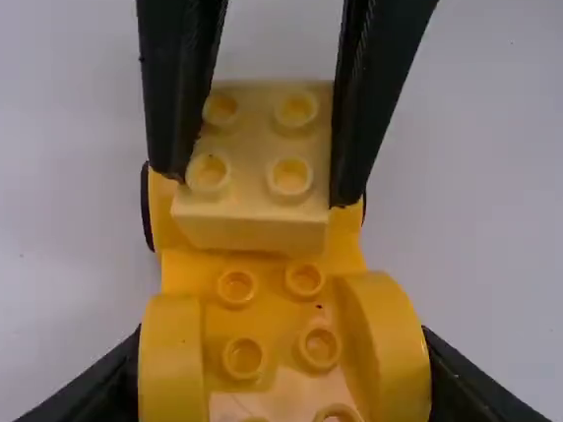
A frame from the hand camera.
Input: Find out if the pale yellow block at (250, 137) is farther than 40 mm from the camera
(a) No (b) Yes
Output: b
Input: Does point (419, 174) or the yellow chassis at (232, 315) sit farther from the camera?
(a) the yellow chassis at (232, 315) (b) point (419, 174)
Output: b
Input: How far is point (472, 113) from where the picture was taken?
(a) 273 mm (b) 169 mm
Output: b
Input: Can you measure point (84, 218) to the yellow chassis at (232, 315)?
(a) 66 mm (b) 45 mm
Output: a
